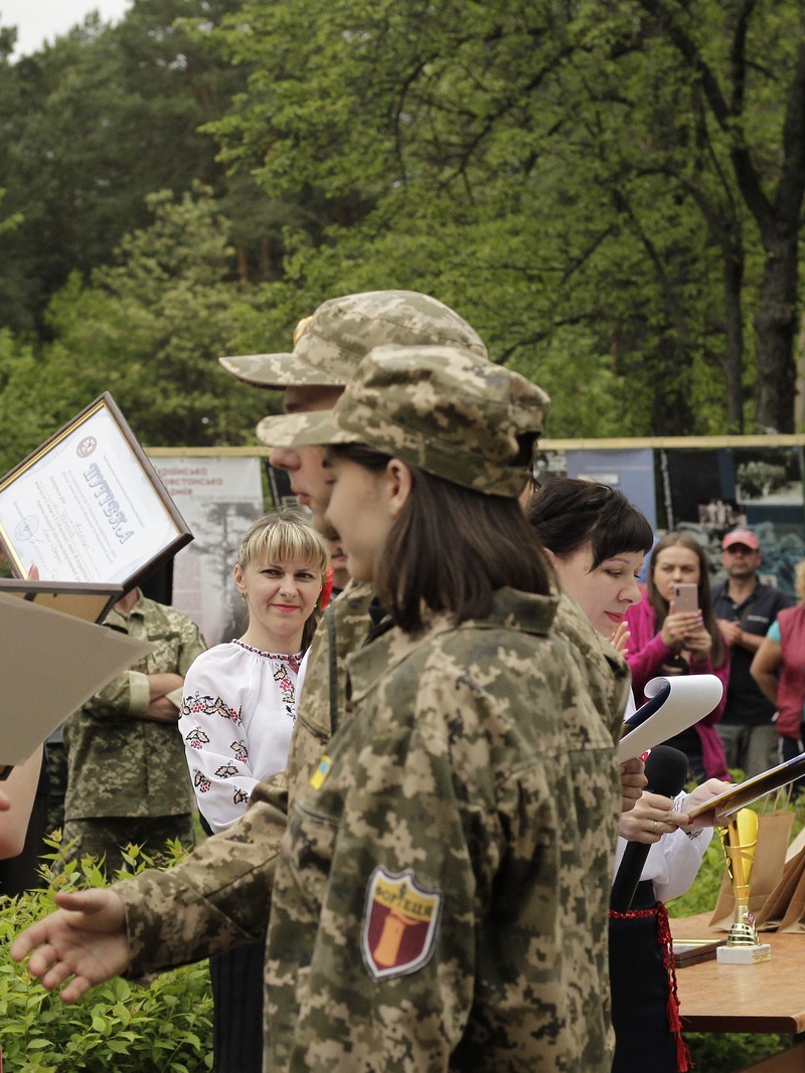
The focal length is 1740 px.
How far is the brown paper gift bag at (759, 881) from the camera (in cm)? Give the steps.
Edge pixels: (791, 811), (721, 930)
Actual size ≈ 43.8 cm
Size in pixels = √((791 − 721)² + (930 − 811)²) = 138 px
Distance = focal length × actual size / size in pixels = 1740 × 43.8 / 138 = 552.3 cm
